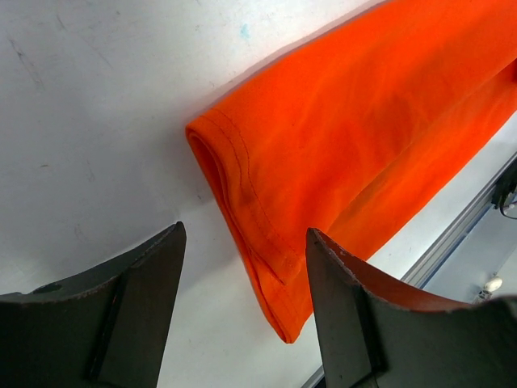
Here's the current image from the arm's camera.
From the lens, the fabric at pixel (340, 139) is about 20.0cm away.
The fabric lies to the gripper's right.
